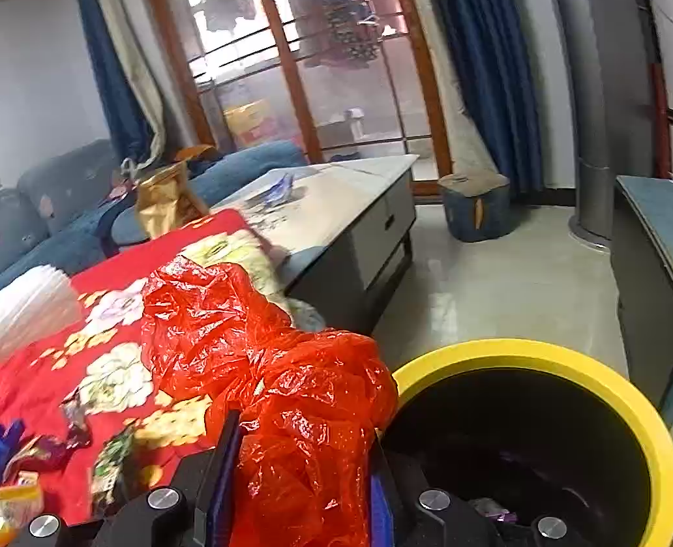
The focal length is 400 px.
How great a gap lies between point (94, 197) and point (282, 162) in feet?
5.055

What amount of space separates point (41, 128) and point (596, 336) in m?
3.705

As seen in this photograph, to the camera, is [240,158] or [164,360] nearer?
[164,360]

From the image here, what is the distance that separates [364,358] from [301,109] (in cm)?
245.5

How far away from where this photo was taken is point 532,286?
4.343ft

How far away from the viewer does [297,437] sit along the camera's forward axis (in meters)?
0.090

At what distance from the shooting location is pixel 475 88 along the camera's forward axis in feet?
5.274

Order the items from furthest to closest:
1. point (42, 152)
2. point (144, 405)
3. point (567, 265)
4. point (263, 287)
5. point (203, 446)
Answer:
point (42, 152)
point (567, 265)
point (263, 287)
point (144, 405)
point (203, 446)

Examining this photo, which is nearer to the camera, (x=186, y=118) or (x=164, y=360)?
(x=164, y=360)

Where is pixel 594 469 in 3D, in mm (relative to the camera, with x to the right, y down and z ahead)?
(258, 177, 295)

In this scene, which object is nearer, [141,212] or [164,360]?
[164,360]

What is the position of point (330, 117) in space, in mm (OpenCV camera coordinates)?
(-23, -975, 2370)

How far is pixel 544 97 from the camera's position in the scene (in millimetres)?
1601

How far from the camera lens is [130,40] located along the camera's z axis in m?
2.167

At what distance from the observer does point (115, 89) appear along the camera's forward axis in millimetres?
2244

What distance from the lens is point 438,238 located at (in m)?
1.775

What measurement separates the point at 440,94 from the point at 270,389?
200.2 centimetres

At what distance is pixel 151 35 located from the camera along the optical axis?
2.219 meters

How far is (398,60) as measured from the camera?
2.019 metres

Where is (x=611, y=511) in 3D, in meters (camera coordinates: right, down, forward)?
(0.261, 0.202, 0.252)

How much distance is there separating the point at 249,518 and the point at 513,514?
44.3cm

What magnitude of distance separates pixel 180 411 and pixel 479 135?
5.806 feet

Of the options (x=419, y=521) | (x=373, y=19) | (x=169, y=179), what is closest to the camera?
(x=419, y=521)
